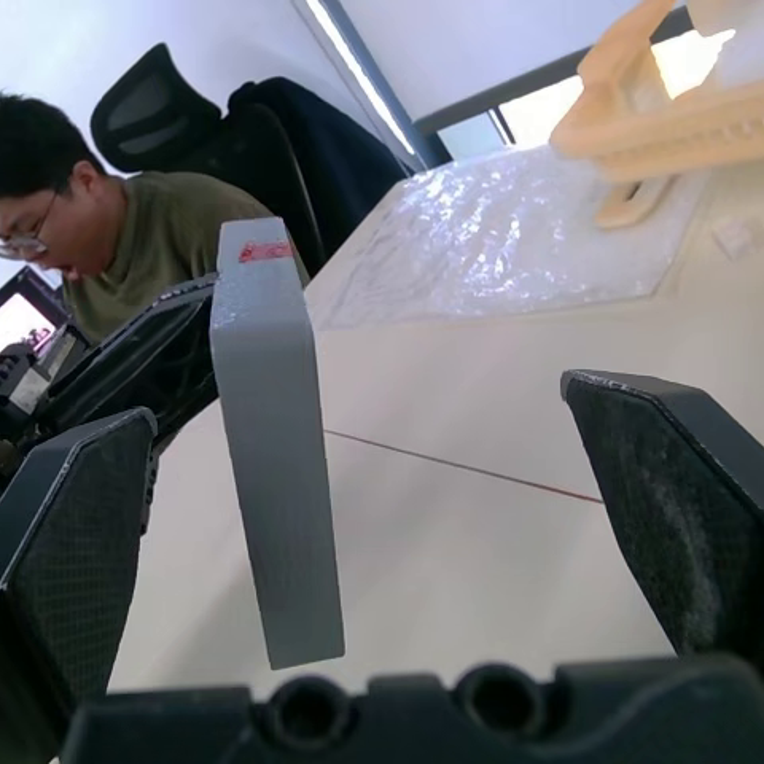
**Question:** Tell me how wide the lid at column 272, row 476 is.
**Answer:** 1.5 cm.

